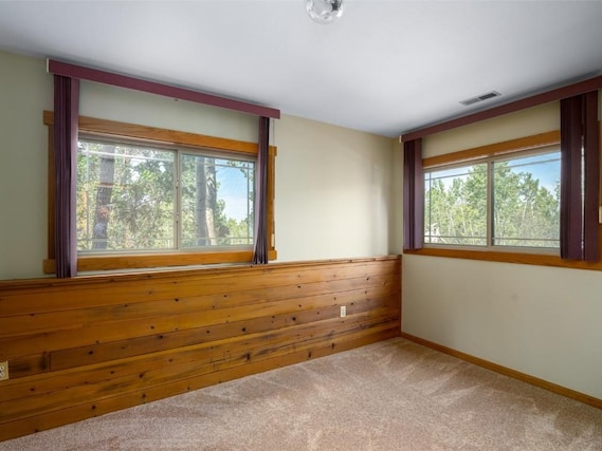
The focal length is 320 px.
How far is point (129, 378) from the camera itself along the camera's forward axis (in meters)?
2.44

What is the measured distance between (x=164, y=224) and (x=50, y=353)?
3.98 ft

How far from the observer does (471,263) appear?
11.3ft

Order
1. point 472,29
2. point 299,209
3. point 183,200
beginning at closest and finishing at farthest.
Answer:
1. point 472,29
2. point 183,200
3. point 299,209

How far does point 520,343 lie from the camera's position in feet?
10.0

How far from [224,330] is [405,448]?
5.42 ft

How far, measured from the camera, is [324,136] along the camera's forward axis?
365cm

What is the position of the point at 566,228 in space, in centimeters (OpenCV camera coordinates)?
(216, 3, 270)

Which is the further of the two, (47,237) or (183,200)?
(183,200)

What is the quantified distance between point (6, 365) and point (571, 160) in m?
4.41

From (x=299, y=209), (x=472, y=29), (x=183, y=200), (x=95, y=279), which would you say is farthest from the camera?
(x=299, y=209)

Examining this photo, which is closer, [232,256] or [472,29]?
[472,29]

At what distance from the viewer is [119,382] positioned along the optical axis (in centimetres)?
240

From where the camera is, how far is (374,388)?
2.82 m

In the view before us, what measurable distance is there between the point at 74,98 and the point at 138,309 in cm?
163

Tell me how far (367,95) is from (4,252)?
3.05 m

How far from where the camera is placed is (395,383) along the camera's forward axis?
2.91m

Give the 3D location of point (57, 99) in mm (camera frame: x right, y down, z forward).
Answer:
(-1721, -890, 2198)

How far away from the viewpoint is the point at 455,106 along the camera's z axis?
3182mm

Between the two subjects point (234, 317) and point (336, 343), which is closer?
point (234, 317)

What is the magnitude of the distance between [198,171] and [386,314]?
282cm

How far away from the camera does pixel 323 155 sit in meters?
3.64

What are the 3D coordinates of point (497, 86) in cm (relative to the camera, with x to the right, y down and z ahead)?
(163, -116, 273)
